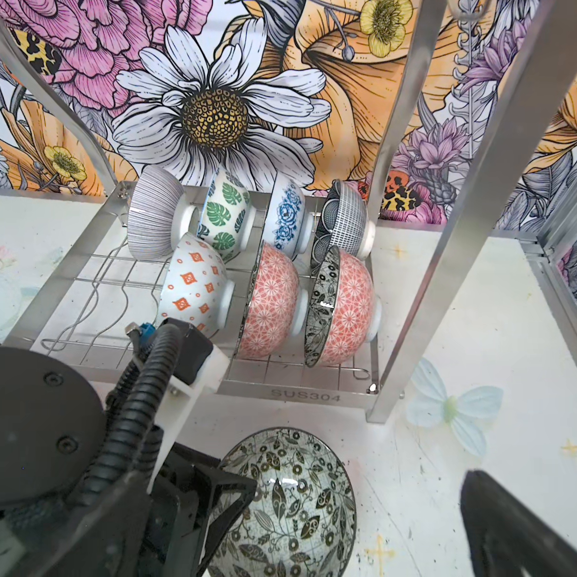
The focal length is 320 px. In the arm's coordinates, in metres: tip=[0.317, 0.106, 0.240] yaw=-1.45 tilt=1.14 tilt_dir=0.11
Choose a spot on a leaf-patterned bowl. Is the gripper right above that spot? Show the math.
Leaf-patterned bowl: pixel (291, 535)
Spot straight below the gripper: (296, 549)
Gap right in the image ~ -0.005 m
Gap up in the image ~ 0.010 m
Image right, in the arm's axes = (cos(yaw), sin(yaw)) = (cos(-1.45), sin(-1.45)) = (0.121, -0.993)
Image up, in the arm's axes = (-sin(yaw), cos(yaw)) = (0.993, 0.121)
Move = gap right * image right + gap up * image up = -0.005 * (0.121, -0.993) + 0.010 * (0.993, 0.121) = (0.009, 0.006) m
New position = tip + move = (0.317, 0.106) + (0.009, 0.006) = (0.326, 0.112) m
Distance to move = sqrt(0.009**2 + 0.006**2) = 0.011 m
Lined up (within 0.02 m)? 0.011 < 0.02, so yes
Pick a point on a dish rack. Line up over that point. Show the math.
Dish rack: pixel (112, 295)
Spot straight below the gripper: (296, 549)
Gap right in the image ~ -0.250 m
Gap up in the image ~ 0.267 m
Image right, in the arm's axes = (cos(yaw), sin(yaw)) = (cos(-1.45), sin(-1.45)) = (0.121, -0.993)
Image up, in the arm's axes = (-sin(yaw), cos(yaw)) = (0.993, 0.121)
Move = gap right * image right + gap up * image up = -0.250 * (0.121, -0.993) + 0.267 * (0.993, 0.121) = (0.235, 0.281) m
New position = tip + move = (0.317, 0.106) + (0.235, 0.281) = (0.552, 0.387) m
Distance to move = sqrt(0.235**2 + 0.281**2) = 0.366 m
Lined up before moving (within 0.02 m)? 0.366 >= 0.02, so no
